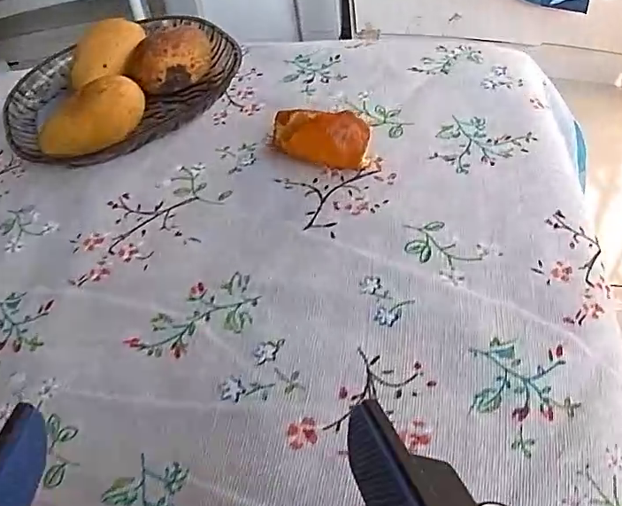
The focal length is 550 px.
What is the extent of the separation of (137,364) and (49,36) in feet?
4.71

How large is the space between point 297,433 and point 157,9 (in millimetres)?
1131

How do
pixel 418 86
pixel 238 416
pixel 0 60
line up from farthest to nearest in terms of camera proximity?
pixel 0 60
pixel 418 86
pixel 238 416

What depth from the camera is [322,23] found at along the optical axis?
40.98 inches

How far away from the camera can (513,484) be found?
0.482 feet

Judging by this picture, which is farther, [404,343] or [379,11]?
[379,11]

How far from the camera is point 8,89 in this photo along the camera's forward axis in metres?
0.34

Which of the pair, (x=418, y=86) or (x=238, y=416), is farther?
(x=418, y=86)

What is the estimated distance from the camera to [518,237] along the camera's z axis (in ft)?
0.70

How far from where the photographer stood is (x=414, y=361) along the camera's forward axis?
180mm

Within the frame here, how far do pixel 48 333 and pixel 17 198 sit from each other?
10.0 cm

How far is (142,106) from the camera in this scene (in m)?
0.27

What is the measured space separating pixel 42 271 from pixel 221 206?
8.7 centimetres

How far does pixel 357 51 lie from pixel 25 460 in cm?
29.4

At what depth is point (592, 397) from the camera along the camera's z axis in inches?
6.40

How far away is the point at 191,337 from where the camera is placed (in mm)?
194

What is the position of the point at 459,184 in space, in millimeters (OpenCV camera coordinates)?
(67, -30, 235)

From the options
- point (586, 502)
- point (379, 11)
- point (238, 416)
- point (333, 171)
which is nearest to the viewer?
point (586, 502)

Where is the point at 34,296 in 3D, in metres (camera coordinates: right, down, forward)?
(-0.119, 0.018, 0.213)

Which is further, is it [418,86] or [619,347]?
[418,86]

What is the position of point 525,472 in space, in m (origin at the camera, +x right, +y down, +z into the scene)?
(0.069, 0.065, 0.149)

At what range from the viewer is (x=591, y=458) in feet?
0.48

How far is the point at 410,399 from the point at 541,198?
11.3cm
